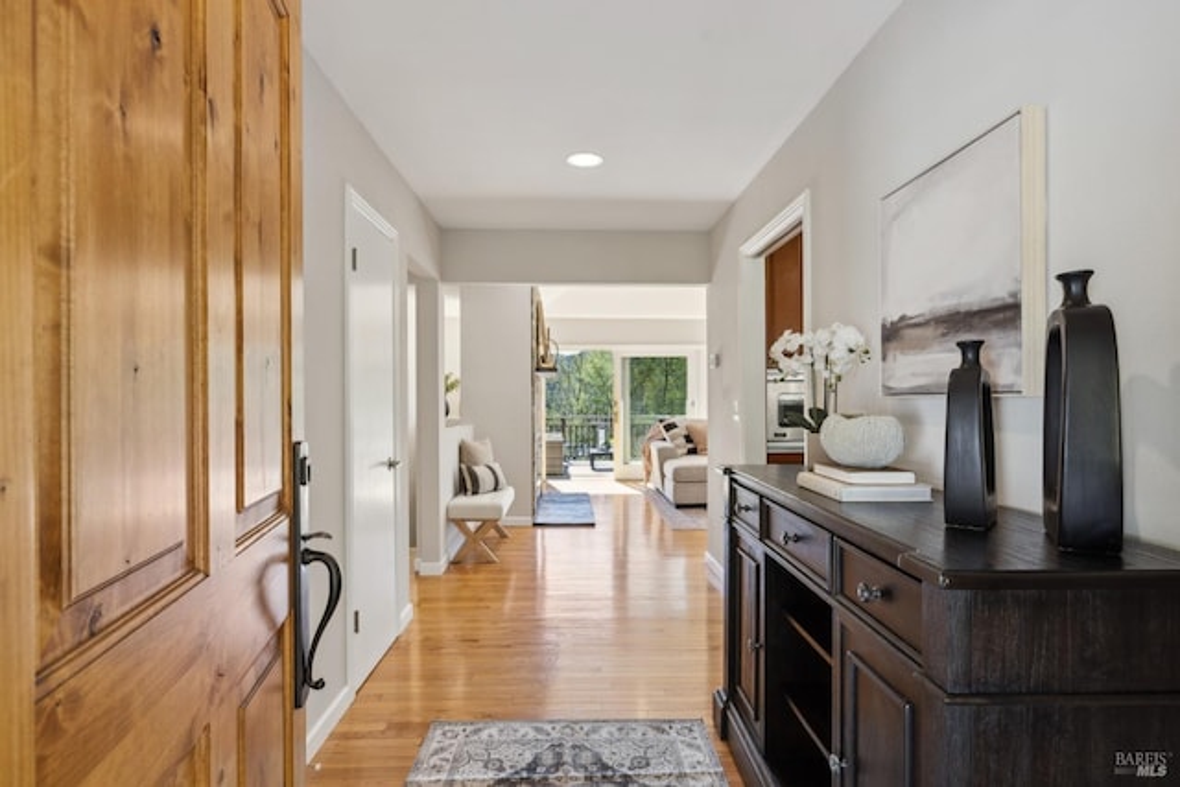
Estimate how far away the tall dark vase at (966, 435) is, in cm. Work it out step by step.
Opposite edges: (969, 340), (969, 530)
Real span ≈ 35.9 cm
Apparent span = 530 − 340 = 190 px
Focal length ≈ 670 px
Distance from the camera = focal length × real span / apparent span = 670 × 35.9 / 190 = 126.6 cm
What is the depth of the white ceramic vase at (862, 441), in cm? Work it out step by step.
Opposite edges: (819, 440), (905, 442)
Real span ≈ 22.0 cm
Apparent span = √((905 − 819)² + (442 − 440)²) = 86 px
Distance from the camera = focal length × real span / apparent span = 670 × 22.0 / 86 = 171.4 cm
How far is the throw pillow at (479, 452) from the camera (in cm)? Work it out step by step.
Opposite edges: (459, 453), (494, 453)
Real span ≈ 28.4 cm
Apparent span = 494 − 459 = 35 px
Distance from the camera = focal length × real span / apparent span = 670 × 28.4 / 35 = 543.7 cm
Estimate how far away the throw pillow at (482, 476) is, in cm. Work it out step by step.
Opposite edges: (458, 481), (506, 480)
Real span ≈ 37.9 cm
Apparent span = √((506 − 458)² + (481 − 480)²) = 48 px
Distance from the camera = focal length × real span / apparent span = 670 × 37.9 / 48 = 529.0 cm
